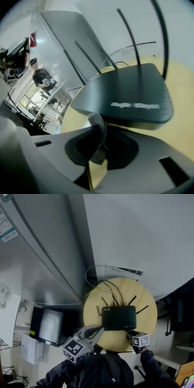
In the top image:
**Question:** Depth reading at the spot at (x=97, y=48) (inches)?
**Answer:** 22.5 inches

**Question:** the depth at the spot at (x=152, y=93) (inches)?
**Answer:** 2.6 inches

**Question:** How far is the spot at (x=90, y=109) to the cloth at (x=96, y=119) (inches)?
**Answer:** 1.0 inches

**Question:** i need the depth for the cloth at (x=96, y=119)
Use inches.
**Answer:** 4.0 inches

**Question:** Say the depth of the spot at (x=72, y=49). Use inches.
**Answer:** 13.8 inches

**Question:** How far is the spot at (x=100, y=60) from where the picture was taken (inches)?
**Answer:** 24.6 inches

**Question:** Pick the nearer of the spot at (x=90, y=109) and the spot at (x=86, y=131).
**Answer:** the spot at (x=86, y=131)

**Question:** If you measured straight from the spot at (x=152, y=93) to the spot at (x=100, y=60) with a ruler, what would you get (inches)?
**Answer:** 28.0 inches

